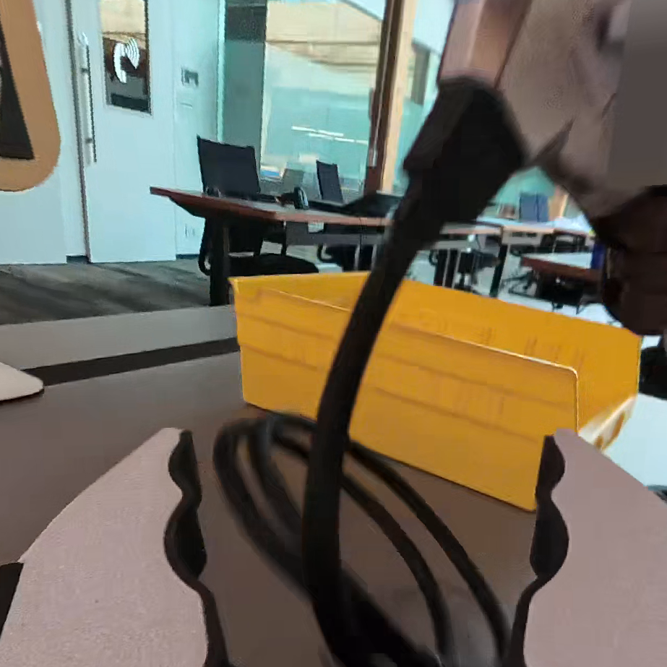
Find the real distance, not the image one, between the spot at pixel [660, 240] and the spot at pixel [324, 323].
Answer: 10.4 inches
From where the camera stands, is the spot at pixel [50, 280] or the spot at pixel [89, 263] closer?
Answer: the spot at pixel [50, 280]
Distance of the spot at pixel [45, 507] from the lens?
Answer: 12.4 inches
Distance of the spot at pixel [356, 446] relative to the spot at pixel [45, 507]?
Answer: 8.2 inches
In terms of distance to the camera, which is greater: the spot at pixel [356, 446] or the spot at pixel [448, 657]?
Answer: the spot at pixel [356, 446]
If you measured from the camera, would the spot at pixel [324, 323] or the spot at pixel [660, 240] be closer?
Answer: the spot at pixel [660, 240]
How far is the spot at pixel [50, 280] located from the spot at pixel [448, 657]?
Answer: 186.0 inches
